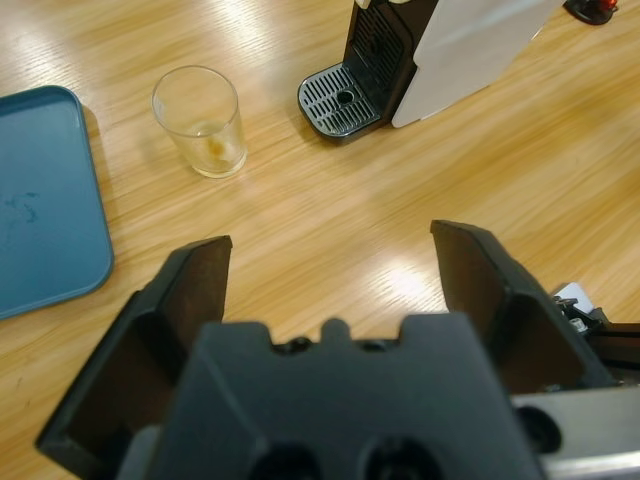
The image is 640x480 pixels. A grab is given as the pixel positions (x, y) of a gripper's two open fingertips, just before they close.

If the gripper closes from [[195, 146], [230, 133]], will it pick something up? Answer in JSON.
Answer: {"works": false, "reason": "too_narrow"}

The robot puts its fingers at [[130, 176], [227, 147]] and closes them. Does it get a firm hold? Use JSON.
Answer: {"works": false, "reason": "finger_hits_object"}

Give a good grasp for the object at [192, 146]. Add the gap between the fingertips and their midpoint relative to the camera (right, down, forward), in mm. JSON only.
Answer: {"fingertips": [[155, 131], [247, 103]], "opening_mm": 90, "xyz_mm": [-119, -136, 283]}

